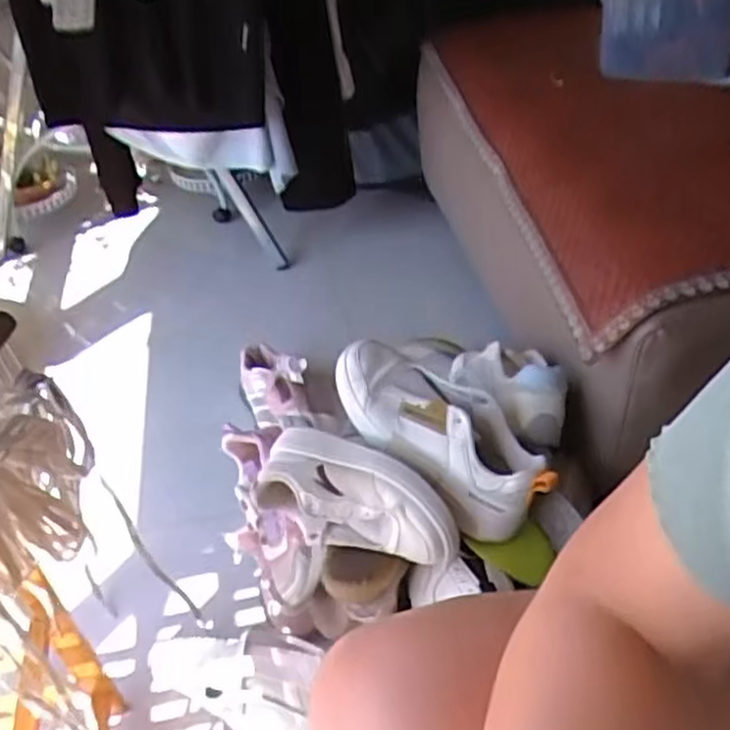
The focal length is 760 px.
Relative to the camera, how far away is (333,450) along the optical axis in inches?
34.72

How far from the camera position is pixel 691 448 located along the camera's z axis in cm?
31.4

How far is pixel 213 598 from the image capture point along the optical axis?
1.03 m

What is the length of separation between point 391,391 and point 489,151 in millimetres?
453

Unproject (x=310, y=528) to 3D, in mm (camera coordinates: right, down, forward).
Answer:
(-63, 188, 868)

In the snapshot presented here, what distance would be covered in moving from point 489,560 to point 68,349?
4.715ft

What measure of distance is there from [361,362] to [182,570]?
42.9 cm

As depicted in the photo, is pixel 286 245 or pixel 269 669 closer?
pixel 269 669

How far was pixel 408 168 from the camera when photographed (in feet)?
6.87

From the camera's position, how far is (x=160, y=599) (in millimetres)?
1042

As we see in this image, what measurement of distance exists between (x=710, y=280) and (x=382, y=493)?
0.41 metres

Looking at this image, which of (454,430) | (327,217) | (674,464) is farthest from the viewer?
(327,217)

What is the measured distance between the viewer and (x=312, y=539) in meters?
0.88

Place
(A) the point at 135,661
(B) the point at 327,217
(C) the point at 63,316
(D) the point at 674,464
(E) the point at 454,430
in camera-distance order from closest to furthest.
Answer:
(D) the point at 674,464, (E) the point at 454,430, (A) the point at 135,661, (B) the point at 327,217, (C) the point at 63,316

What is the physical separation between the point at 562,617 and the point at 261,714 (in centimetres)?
61.9

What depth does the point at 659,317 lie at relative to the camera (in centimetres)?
78.9

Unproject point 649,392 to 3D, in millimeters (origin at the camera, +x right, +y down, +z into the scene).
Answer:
(318, 31, 847)

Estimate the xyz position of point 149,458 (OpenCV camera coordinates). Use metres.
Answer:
(-0.381, 0.166, 1.336)

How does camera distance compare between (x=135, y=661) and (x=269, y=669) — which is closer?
(x=269, y=669)

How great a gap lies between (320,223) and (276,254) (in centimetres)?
14.4

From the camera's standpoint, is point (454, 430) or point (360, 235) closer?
point (454, 430)

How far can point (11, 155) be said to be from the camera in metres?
1.63

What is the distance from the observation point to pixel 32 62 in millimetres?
1248
